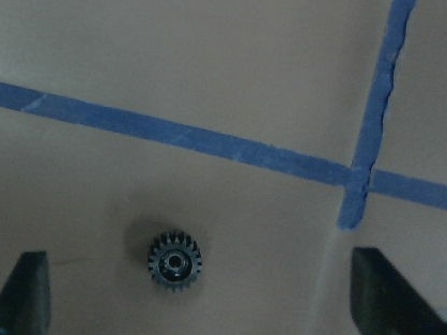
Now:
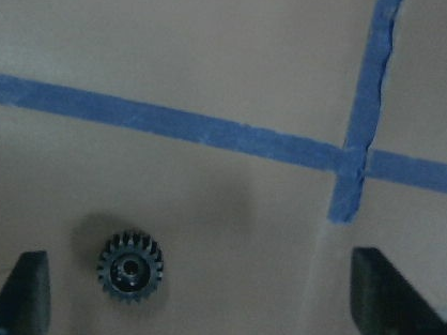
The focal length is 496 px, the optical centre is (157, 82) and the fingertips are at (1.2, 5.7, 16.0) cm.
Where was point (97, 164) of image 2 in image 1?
[148, 175]
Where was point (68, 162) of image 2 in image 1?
[124, 173]
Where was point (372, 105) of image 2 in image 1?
[375, 132]
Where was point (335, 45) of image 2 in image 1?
[347, 83]
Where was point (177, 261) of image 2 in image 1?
[211, 257]
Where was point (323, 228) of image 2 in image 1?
[332, 233]
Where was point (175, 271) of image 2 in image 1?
[210, 266]
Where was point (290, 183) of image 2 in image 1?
[307, 195]
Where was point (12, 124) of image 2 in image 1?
[77, 140]
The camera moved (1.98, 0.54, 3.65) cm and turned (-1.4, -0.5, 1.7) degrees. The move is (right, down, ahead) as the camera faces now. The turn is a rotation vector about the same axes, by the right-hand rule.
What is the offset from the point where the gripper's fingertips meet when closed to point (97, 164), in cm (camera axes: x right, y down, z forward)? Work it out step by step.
Same point in image 1: (148, 175)
Lens distortion: small
With the camera's turn undone = (148, 175) rotated by (1.4, 0.5, -1.7) degrees = (155, 163)
Disparity in x = 155 - 97 = 58 px
Pixels from centre = 155 - 157 = -2 px
Depth = (focal length * move right - pixels from centre * move ahead) / disparity = (496 * 1.98 - (-2) * 3.65) / 58 = (982.08 - (-7.3)) / 58 = 989.38 / 58 = 17.1 cm
Right of the camera = (x - centre x) * depth / focal length = (97 - 157) * 17.1 / 496 = -2.1 cm
Down from the camera = (y - centre y) * depth / focal length = (164 - 82) * 17.1 / 496 = 2.8 cm
From the fingertips = (right, down, depth) - fingertips = (-2.1, 2.8, 17.1) - (1.2, 5.7, 16.0) = (-3.3, -2.9, 1.1) cm
Between the fingers? no
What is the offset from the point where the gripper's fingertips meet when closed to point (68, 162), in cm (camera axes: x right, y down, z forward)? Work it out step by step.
Same point in image 1: (124, 173)
Lens distortion: small
With the camera's turn undone = (124, 173) rotated by (1.4, 0.5, -1.7) degrees = (131, 161)
Disparity in x = 131 - 68 = 63 px
Pixels from centre = 131 - 157 = -26 px
Depth = (focal length * move right - pixels from centre * move ahead) / disparity = (496 * 1.98 - (-26) * 3.65) / 63 = (982.08 - (-94.9)) / 63 = 1076.98 / 63 = 17.1 cm
Right of the camera = (x - centre x) * depth / focal length = (68 - 157) * 17.1 / 496 = -3.1 cm
Down from the camera = (y - centre y) * depth / focal length = (162 - 82) * 17.1 / 496 = 2.8 cm
From the fingertips = (right, down, depth) - fingertips = (-3.1, 2.8, 17.1) - (1.2, 5.7, 16.0) = (-4.3, -2.9, 1.1) cm
Between the fingers? no
